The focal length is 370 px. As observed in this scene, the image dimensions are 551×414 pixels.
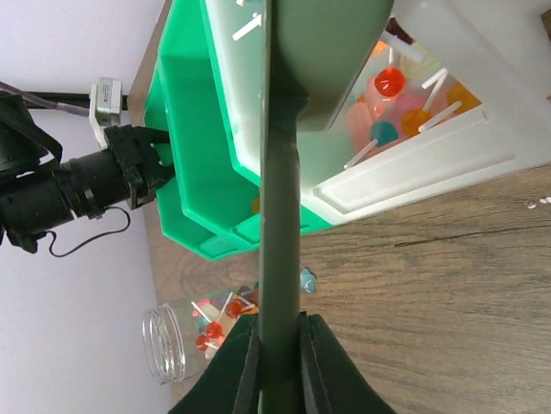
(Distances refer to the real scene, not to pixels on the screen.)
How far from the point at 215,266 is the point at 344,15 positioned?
17.46 inches

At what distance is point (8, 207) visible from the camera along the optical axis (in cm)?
32.9

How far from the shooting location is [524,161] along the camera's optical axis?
115 mm

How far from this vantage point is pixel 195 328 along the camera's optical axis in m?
0.316

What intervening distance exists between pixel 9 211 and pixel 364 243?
30.9 centimetres

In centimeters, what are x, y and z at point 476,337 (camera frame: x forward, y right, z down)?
(19.3, 10.4, 6.8)

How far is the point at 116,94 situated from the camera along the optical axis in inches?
15.40

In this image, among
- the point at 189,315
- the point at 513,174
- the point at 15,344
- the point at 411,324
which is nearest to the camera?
the point at 513,174

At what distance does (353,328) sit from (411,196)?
0.492 feet

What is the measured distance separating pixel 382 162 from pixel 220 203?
17.6 centimetres

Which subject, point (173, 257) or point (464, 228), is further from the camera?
point (173, 257)

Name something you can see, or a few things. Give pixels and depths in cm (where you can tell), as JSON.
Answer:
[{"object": "clear jar", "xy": [176, 338]}, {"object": "grey-green scoop", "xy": [281, 211], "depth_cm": 8.6}, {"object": "white bin", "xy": [419, 163], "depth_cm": 14.0}]

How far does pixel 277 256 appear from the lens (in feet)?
0.273

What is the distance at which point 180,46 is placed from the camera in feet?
1.005

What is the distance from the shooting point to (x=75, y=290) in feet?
2.575

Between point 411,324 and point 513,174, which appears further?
point 411,324

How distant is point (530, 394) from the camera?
6.84 inches

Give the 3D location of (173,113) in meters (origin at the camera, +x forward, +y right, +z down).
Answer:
(0.311, -0.086, -0.079)
